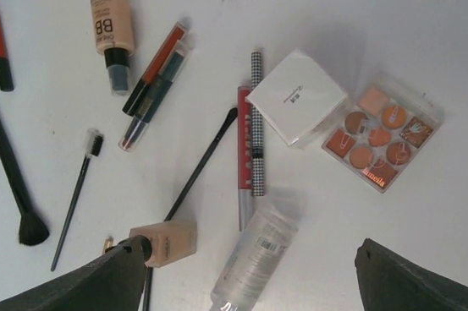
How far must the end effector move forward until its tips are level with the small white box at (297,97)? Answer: Around 150 mm.
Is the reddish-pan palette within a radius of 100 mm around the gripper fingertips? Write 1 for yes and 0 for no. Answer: 0
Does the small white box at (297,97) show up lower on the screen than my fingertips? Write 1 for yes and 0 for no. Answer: 0.
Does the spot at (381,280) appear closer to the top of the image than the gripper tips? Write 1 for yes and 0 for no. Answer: 0.
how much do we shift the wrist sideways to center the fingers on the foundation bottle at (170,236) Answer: Left: 71 mm.
